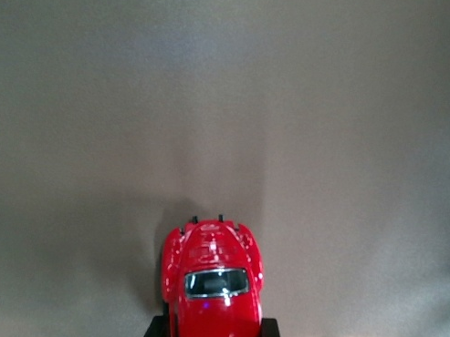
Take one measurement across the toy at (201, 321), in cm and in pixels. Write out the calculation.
Actual size ≈ 3.8 cm
Endpoints: (169, 322), (260, 320)
Size in pixels = √((260 − 169)² + (322 − 320)²) = 91 px
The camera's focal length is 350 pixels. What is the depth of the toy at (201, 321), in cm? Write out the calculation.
Depth = focal length × actual size ÷ size in pixels = 350 × 3.8 ÷ 91 = 14.6 cm
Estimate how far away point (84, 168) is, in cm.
15.1
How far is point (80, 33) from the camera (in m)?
0.141
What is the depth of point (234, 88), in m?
0.161
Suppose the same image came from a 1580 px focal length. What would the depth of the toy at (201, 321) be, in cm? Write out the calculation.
Depth = focal length × actual size ÷ size in pixels = 1580 × 3.8 ÷ 91 = 66.0 cm
